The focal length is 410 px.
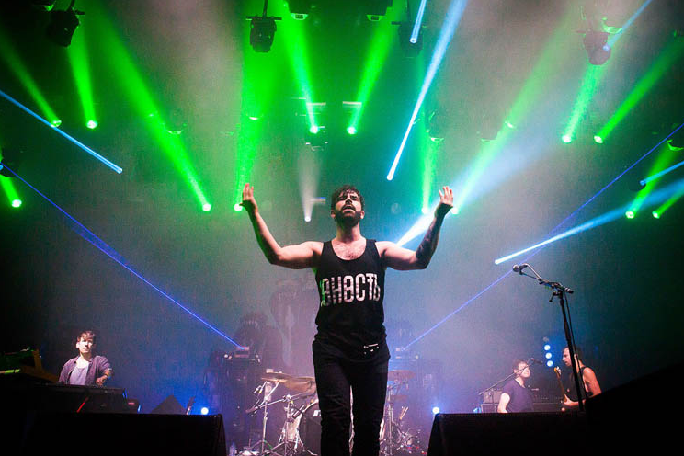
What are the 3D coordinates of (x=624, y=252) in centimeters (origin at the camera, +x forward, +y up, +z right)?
(992, -59, 685)

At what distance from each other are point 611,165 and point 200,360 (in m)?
11.1

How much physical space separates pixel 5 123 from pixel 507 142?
36.5ft

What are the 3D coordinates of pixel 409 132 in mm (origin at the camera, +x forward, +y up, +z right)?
(9542, 2225, 1580)

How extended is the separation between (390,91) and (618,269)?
23.3 feet

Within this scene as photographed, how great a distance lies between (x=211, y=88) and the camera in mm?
8363

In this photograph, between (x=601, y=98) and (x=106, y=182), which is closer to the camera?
(x=601, y=98)

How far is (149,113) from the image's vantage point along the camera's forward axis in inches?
351

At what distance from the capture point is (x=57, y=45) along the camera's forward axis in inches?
272

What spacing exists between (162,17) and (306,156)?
470 cm

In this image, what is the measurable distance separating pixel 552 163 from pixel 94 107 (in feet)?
35.0

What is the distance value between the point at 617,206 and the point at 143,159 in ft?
38.6

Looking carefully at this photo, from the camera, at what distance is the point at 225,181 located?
36.3 ft

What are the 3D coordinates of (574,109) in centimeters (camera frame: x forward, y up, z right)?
(861, 250, 491)

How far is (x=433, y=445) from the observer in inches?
96.4

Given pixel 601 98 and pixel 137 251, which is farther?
pixel 137 251

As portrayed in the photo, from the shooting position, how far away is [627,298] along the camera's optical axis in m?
9.67

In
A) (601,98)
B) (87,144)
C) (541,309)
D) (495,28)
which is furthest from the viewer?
(541,309)

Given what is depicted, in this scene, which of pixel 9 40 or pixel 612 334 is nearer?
pixel 9 40

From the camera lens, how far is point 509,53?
24.0 ft

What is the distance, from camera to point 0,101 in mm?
8250

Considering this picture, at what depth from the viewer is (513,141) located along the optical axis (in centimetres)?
968

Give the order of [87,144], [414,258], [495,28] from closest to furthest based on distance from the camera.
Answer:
1. [414,258]
2. [495,28]
3. [87,144]
